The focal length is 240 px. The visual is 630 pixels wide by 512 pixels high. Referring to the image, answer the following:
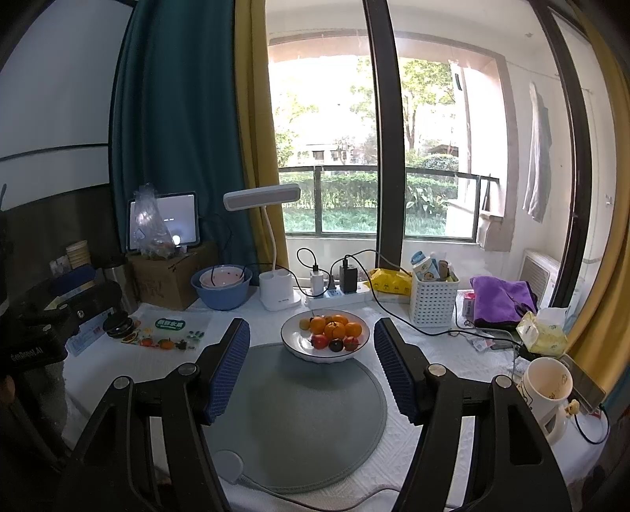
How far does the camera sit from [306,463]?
0.226 m

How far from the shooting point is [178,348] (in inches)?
17.25

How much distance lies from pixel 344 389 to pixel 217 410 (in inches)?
13.29

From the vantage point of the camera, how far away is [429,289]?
46.5 centimetres

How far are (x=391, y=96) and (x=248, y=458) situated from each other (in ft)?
2.699

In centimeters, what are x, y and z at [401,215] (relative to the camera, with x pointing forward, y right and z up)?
(64.7, 25.4, 12.1)

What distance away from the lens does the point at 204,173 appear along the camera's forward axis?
67.8 centimetres

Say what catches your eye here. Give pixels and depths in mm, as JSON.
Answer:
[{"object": "printed fruit sheet", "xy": [165, 335], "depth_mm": 474}, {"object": "fruit bowl", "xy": [325, 342], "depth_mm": 441}]

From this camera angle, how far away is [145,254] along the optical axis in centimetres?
57.8

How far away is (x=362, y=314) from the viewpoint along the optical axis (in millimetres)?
571

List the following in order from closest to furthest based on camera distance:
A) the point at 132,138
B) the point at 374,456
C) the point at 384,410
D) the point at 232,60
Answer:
1. the point at 374,456
2. the point at 384,410
3. the point at 232,60
4. the point at 132,138

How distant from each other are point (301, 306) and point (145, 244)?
467mm

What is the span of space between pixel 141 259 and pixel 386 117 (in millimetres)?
792

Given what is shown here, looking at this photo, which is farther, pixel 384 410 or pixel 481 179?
pixel 481 179

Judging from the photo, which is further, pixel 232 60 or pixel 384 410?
pixel 232 60

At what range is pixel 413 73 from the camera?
1.689 m

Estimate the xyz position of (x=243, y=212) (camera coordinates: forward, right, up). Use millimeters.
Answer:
(633, -183, 123)

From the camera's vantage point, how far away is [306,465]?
22.3 cm
